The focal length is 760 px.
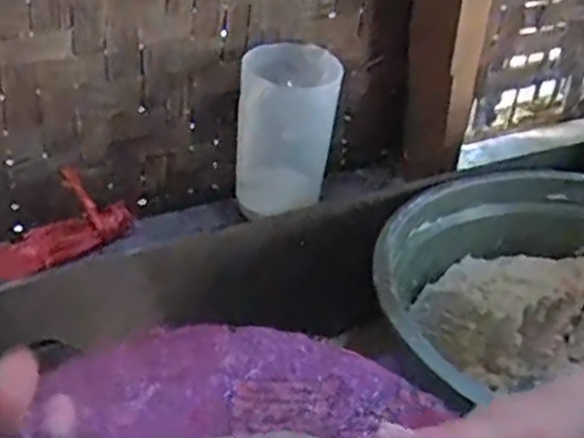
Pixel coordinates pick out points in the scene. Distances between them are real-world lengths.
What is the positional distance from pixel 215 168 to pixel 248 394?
0.441m

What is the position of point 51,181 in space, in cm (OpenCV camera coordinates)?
(-26.4, -4.1, 81.8)

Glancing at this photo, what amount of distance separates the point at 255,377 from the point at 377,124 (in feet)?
1.702

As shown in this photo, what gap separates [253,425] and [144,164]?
44.6 centimetres

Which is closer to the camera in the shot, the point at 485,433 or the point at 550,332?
the point at 485,433

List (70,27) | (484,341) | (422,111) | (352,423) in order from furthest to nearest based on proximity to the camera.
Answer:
1. (422,111)
2. (484,341)
3. (70,27)
4. (352,423)

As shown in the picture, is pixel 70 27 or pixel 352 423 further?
pixel 70 27

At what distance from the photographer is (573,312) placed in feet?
2.647

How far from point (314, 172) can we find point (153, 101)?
0.218 m

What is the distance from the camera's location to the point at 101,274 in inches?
28.77

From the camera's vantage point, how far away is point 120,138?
2.742ft

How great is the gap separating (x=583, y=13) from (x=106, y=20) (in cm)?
67.9

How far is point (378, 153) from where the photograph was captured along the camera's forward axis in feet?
3.228

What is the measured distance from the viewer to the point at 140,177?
0.869 metres

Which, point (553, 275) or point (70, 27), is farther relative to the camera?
point (553, 275)

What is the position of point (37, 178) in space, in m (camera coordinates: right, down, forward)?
(-0.276, -0.044, 0.810)

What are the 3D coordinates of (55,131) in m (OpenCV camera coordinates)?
(-0.250, -0.092, 0.793)

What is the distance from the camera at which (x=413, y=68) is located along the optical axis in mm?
931

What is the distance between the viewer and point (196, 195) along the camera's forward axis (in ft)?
2.981

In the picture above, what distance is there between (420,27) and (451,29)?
3.6 cm

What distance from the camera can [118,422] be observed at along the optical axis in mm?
482

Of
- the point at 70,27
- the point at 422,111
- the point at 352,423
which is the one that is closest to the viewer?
the point at 352,423

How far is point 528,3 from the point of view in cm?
102.5
